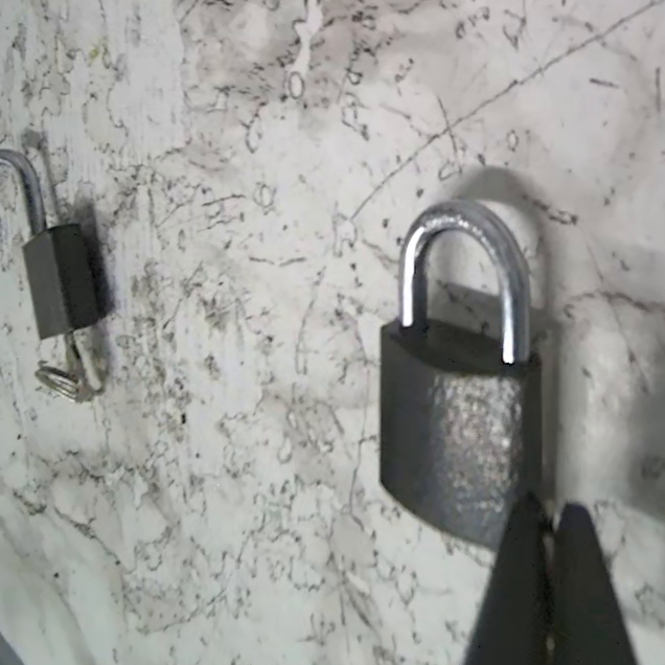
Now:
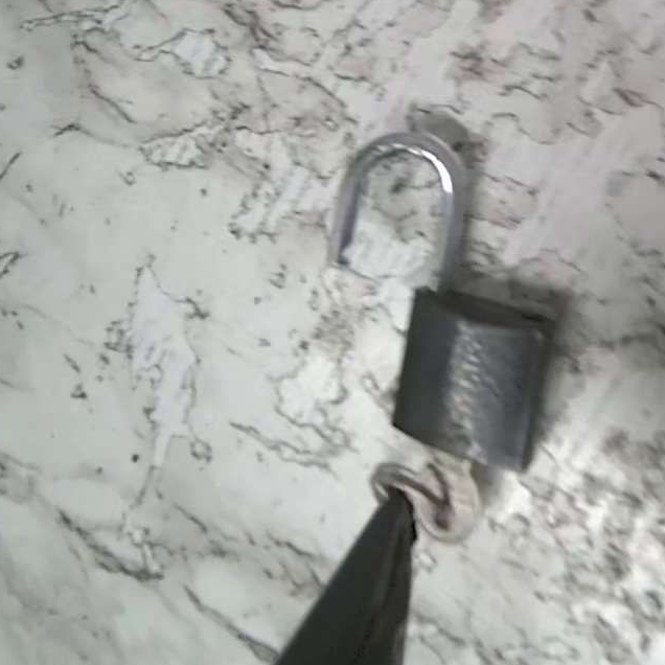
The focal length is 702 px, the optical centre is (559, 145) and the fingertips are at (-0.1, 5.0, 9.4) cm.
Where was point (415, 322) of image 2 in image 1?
[27, 263]
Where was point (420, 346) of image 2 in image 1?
[30, 276]
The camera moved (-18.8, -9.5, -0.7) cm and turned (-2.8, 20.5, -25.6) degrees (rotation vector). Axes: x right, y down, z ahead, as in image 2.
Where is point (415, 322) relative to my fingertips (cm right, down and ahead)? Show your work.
Same point in image 1: (27, 263)
Lens distortion: small
With the camera's turn undone = (27, 263) rotated by (2.8, -20.5, 25.6) degrees = (-533, -156)
Parallax in x = -533 - 415 = -948 px
Pixels from centre = -533 - 559 = -1092 px
Depth = (focal length * move right - pixels from centre * move ahead) / parallax = (702 * (-18.8) - (-1092) * (-0.7)) / (-948) = (-13197.6 - 764.4) / (-948) = -13962 / (-948) = 14.7 cm
Right of the camera: about -3.0 cm
Down from the camera: about 3.5 cm
Offset = (right, down, depth) - fingertips = (-3.0, 3.5, 14.7) - (-0.1, 5.0, 9.4) = (-2.9, -1.5, 5.3) cm
Would closing now pinch that exact spot? no
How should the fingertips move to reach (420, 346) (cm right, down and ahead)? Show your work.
Same point in image 1: (30, 276)
Lens distortion: small
With the camera's turn undone = (30, 276) rotated by (2.8, -20.5, 25.6) degrees = (-536, -137)
Parallax in x = -536 - 420 = -956 px
Pixels from centre = -536 - 559 = -1095 px
Depth = (focal length * move right - pixels from centre * move ahead) / parallax = (702 * (-18.8) - (-1095) * (-0.7)) / (-956) = (-13197.6 - 766.5) / (-956) = -13964.1 / (-956) = 14.6 cm
Right of the camera: about -2.9 cm
Down from the camera: about 3.9 cm
Offset = (right, down, depth) - fingertips = (-2.9, 3.9, 14.6) - (-0.1, 5.0, 9.4) = (-2.8, -1.1, 5.2) cm
Would closing now pinch that exact spot? no
